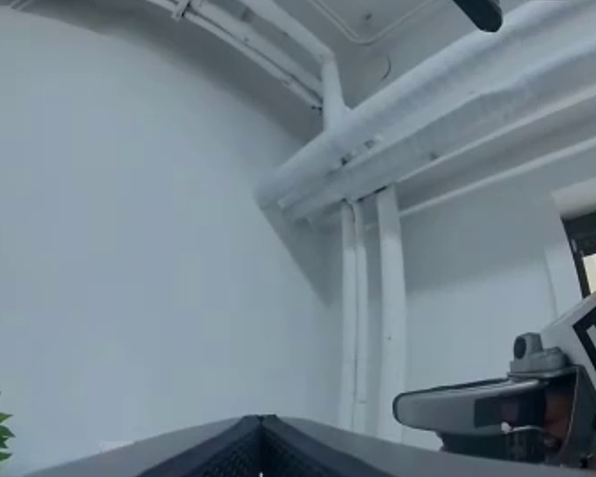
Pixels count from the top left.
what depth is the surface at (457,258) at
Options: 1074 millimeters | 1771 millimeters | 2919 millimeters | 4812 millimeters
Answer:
1074 millimeters
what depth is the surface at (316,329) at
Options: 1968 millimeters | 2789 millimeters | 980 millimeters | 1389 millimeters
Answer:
1389 millimeters
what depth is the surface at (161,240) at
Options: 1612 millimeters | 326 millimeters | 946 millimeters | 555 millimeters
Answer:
946 millimeters
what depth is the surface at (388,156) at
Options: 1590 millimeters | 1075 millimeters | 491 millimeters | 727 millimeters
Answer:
1075 millimeters
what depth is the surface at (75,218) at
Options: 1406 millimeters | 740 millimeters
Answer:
740 millimeters
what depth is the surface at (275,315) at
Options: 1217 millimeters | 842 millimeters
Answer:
1217 millimeters
